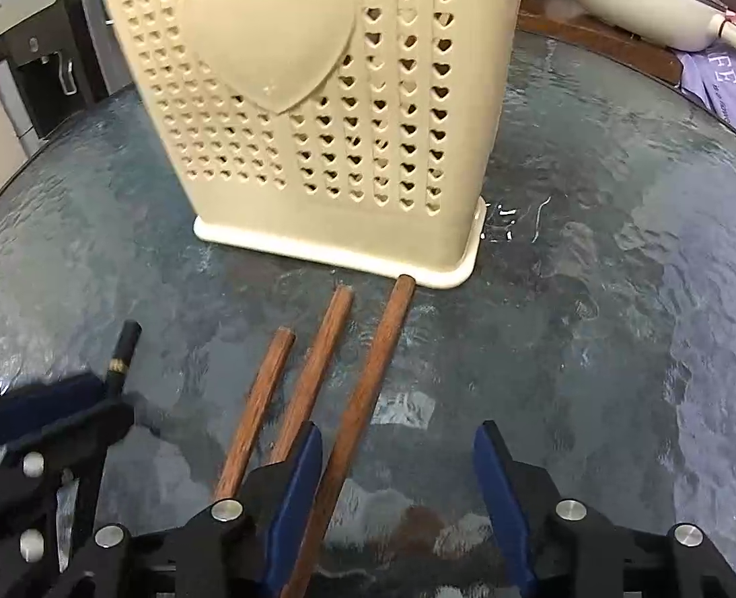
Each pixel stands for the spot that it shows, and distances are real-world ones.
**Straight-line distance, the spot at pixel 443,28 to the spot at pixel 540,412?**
122 mm

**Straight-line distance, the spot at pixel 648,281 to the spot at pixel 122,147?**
360 mm

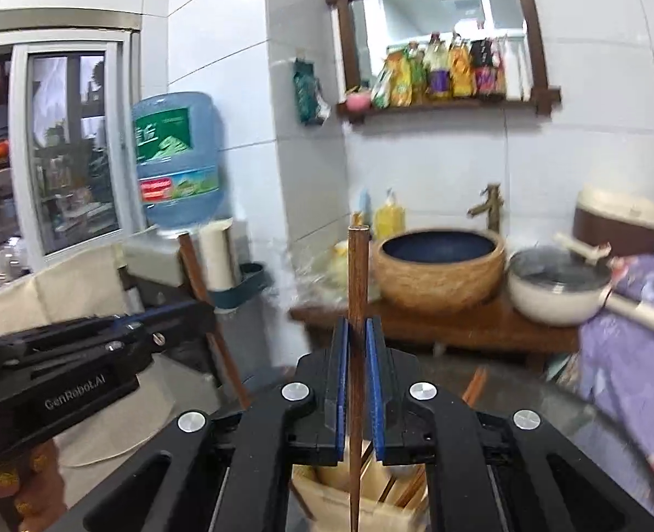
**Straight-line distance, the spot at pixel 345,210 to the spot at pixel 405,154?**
311 mm

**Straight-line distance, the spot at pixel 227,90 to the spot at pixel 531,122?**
974 mm

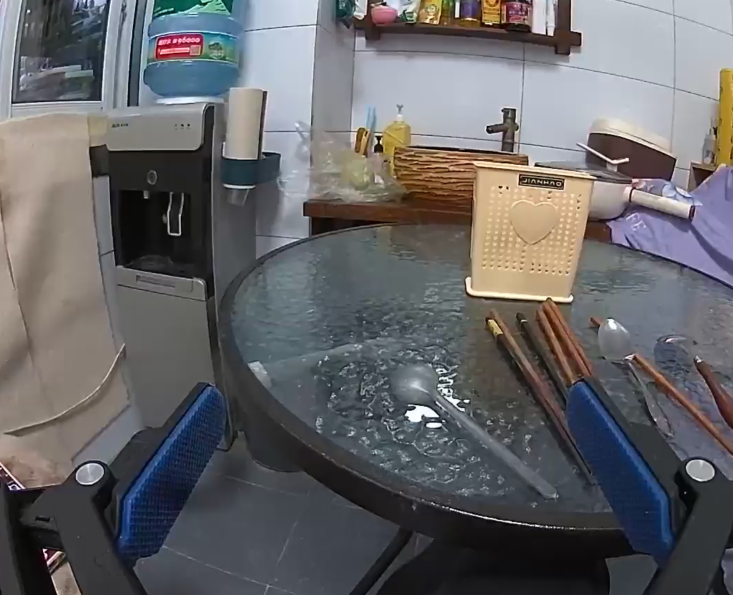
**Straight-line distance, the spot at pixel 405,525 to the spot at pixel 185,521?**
985 mm

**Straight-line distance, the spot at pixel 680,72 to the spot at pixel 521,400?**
1557 mm

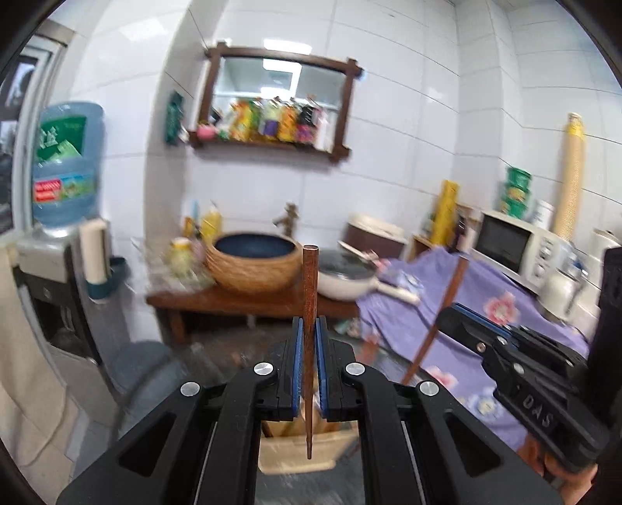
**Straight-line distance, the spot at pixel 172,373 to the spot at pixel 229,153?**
950 mm

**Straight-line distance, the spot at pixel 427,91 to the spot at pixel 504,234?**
921 mm

